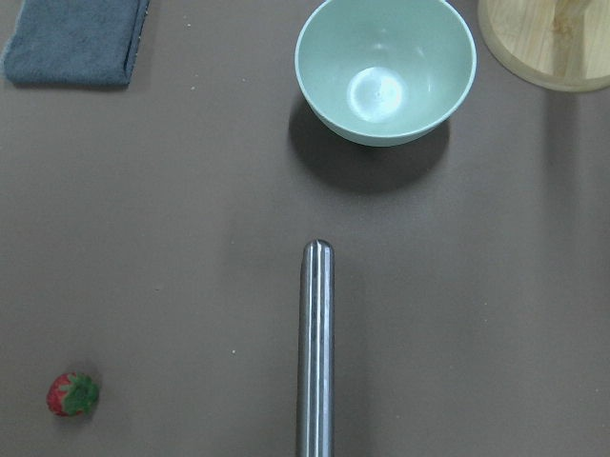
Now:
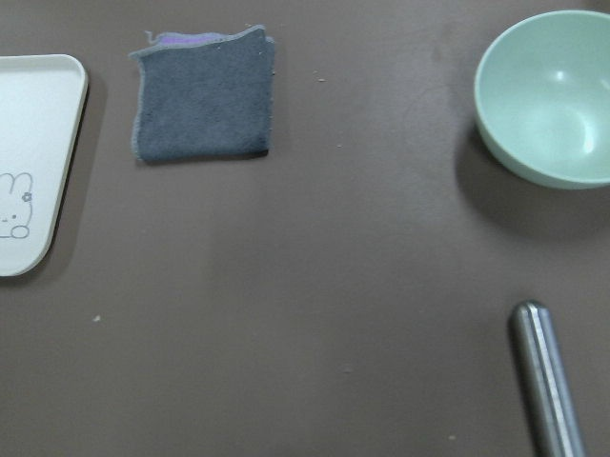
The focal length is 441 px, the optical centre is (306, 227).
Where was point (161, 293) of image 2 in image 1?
[7, 204]
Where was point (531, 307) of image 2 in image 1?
[318, 245]
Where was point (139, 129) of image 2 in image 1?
[9, 50]
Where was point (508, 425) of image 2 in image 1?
[283, 344]
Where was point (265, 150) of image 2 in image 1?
[124, 85]
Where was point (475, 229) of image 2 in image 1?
[293, 176]
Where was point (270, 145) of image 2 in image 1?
[130, 80]
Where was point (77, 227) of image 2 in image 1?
out of view
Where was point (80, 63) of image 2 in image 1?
out of view
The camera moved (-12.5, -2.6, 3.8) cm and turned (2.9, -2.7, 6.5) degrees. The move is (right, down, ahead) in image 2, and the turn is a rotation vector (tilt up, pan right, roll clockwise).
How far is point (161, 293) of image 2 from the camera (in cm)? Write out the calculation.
Same point in image 1: (7, 204)
Lens distortion: small
Corrected for the turn = (7, 204) rotated by (-2.9, 2.7, -6.5) degrees = (37, 258)
Disparity in x = 37 - 161 = -124 px
Pixels from centre = 37 - 306 = -269 px
Depth = (focal length · move right - pixels from centre · move ahead) / disparity = (441 · (-12.5) - (-269) · 3.8) / (-124) = (-5512.5 - (-1022.2)) / (-124) = -4490.3 / (-124) = 36.2 cm
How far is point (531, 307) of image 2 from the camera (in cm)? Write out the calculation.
Same point in image 1: (318, 245)
Lens distortion: small
Corrected for the turn = (318, 245) rotated by (-2.9, 2.7, -6.5) degrees = (342, 265)
Disparity in x = 342 - 531 = -189 px
Pixels from centre = 342 - 306 = 36 px
Depth = (focal length · move right - pixels from centre · move ahead) / disparity = (441 · (-12.5) - 36 · 3.8) / (-189) = (-5512.5 - 136.8) / (-189) = -5649.3 / (-189) = 29.9 cm
